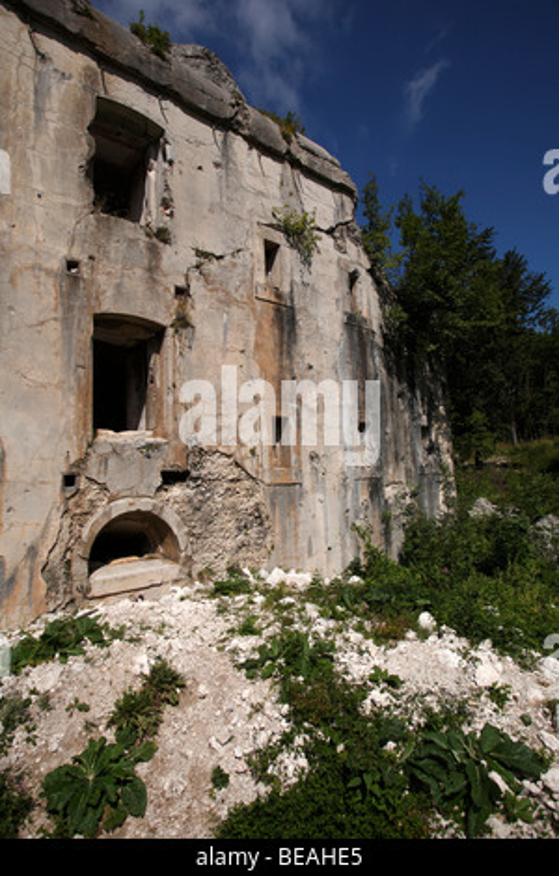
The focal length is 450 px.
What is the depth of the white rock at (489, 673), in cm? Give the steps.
Endpoints: (474, 673), (501, 673)
Physical size ≈ 26.1 cm
Size in the image = 501 - 474 = 27 px
Depth = focal length · physical size / size in the image = 450 · 26.1 / 27 = 435.0 cm
